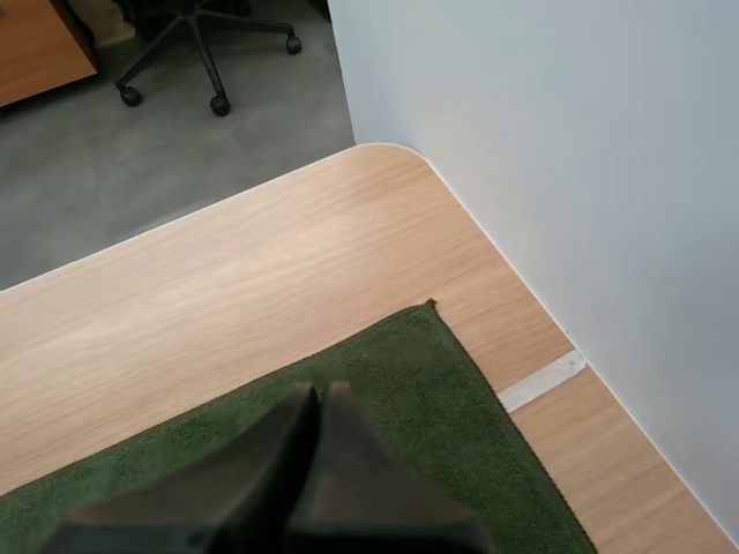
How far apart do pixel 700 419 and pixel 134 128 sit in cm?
174.0

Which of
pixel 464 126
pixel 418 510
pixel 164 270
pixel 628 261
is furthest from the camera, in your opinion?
pixel 164 270

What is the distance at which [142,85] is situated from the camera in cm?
163.6

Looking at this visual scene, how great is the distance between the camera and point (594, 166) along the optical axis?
0.17 meters

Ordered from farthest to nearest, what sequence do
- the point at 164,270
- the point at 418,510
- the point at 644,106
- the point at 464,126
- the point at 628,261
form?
the point at 164,270
the point at 464,126
the point at 628,261
the point at 644,106
the point at 418,510

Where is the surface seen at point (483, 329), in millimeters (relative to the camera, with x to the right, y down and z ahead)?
(63, 28, 259)

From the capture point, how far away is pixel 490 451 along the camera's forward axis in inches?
8.73

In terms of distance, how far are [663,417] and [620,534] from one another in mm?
57

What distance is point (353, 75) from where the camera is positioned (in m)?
0.40

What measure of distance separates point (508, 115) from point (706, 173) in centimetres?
9.9

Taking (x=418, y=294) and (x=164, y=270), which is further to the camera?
(x=164, y=270)

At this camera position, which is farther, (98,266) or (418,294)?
(98,266)

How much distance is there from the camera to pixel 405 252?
0.29 metres

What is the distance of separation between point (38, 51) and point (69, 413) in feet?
5.91

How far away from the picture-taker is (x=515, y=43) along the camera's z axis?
0.600 ft

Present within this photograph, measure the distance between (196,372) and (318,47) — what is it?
1.64m

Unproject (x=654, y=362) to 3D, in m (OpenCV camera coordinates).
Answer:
(0.122, 0.036, 0.194)

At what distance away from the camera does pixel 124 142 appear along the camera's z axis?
58.56 inches

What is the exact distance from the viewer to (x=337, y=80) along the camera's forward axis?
4.961 feet

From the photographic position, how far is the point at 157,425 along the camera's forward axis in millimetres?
247

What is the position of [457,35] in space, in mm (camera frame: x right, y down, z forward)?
(41, -121, 219)

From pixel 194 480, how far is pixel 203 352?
0.714ft

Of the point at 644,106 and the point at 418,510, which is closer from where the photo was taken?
the point at 418,510
